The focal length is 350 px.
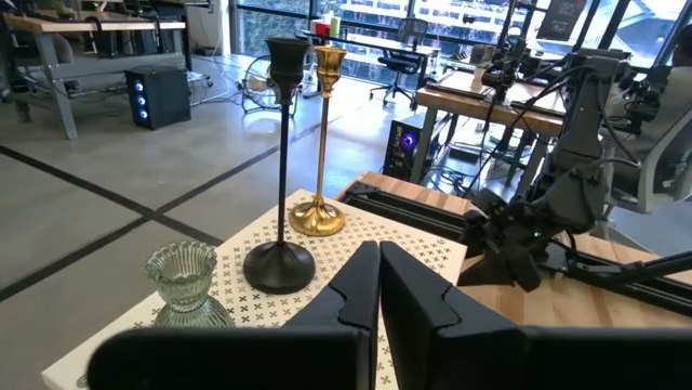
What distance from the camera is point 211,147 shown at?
9.802 feet

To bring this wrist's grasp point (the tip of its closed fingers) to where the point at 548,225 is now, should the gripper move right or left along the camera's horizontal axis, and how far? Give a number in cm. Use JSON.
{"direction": "right", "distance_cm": 25.9}

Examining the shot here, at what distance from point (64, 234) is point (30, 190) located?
0.613m

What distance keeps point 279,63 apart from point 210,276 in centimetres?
15.4

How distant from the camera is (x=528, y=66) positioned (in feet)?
6.565

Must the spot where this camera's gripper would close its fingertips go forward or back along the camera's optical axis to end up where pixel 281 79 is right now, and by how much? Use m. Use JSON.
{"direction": "forward", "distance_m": 0.147}

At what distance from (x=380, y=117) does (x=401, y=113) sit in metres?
0.366

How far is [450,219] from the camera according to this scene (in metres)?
0.752

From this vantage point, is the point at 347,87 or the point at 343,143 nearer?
the point at 343,143

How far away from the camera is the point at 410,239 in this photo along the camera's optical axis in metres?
0.418

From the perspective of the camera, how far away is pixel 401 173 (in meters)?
2.569

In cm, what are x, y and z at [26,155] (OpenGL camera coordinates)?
(-233.2, 31.1, -251.2)

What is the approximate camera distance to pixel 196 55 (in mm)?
5234

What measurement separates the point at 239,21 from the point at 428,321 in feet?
20.551

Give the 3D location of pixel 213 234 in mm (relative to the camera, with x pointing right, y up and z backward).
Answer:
(-764, -205, -1984)

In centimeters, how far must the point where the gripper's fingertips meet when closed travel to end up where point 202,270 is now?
14.6

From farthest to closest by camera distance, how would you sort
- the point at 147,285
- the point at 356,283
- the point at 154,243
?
the point at 154,243
the point at 147,285
the point at 356,283

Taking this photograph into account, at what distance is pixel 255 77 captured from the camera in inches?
153.83

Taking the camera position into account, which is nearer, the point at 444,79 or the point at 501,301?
the point at 501,301

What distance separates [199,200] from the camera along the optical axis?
225.7 cm

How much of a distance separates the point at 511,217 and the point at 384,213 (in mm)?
311

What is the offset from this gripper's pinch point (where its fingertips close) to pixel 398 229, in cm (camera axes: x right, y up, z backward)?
(5.2, -1.9, -32.4)

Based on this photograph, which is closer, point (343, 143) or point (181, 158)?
point (181, 158)

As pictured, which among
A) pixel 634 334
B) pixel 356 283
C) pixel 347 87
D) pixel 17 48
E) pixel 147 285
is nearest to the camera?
pixel 634 334

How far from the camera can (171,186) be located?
2.377 meters

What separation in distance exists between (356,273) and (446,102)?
186.5 centimetres

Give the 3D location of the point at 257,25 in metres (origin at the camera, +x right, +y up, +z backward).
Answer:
(-1.376, 2.629, -5.304)
